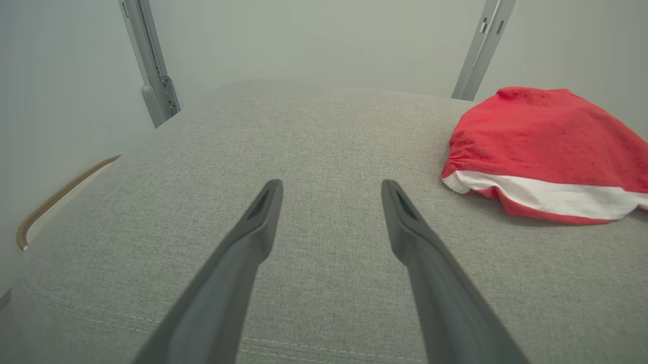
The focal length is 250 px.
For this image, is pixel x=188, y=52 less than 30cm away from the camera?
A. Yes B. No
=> B. No
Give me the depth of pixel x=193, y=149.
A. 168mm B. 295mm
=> B. 295mm
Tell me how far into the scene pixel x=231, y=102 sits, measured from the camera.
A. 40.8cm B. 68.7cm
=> A. 40.8cm
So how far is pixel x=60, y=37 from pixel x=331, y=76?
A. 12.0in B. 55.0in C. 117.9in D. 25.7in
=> D. 25.7in
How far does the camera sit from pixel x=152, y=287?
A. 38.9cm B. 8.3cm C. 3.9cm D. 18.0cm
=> D. 18.0cm
